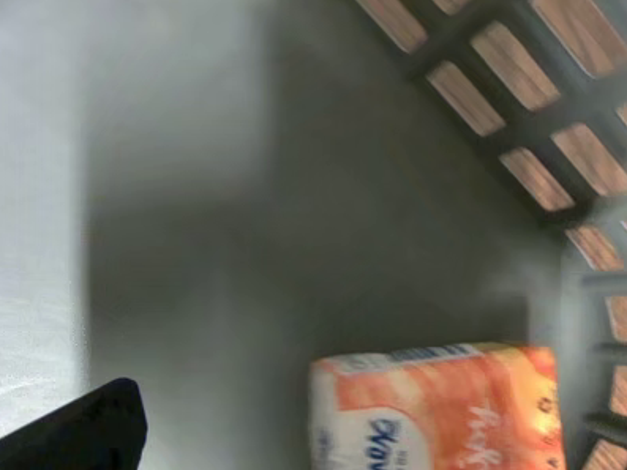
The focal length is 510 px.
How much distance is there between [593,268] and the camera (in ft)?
0.545

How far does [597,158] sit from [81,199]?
14.0 centimetres

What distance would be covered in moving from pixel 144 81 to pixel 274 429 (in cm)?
10.4

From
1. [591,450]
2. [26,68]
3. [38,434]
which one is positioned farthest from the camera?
[591,450]

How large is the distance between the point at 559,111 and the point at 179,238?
111 mm

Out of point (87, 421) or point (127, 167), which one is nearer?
point (87, 421)

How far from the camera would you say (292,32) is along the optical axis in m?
0.159

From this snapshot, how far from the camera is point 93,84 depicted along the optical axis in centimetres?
14.5

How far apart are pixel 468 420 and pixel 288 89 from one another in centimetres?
11.0

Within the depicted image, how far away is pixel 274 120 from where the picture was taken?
0.157m

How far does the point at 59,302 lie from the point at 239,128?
6.6 cm

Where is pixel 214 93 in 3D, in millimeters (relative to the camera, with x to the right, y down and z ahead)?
(-28, -41, 153)

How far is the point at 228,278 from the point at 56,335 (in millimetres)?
44

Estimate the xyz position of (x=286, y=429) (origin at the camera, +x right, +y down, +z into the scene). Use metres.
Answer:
(-0.007, 0.056, 0.152)

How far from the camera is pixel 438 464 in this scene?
0.439ft

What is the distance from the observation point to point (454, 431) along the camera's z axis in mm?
137

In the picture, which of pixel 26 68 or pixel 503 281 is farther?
pixel 503 281

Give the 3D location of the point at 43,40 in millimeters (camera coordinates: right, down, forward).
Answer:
(-69, -50, 142)

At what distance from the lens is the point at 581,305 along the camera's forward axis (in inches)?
6.80

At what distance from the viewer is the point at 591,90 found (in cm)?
12.0

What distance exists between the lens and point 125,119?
147 mm

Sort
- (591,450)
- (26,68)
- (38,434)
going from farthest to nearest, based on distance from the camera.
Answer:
1. (591,450)
2. (26,68)
3. (38,434)
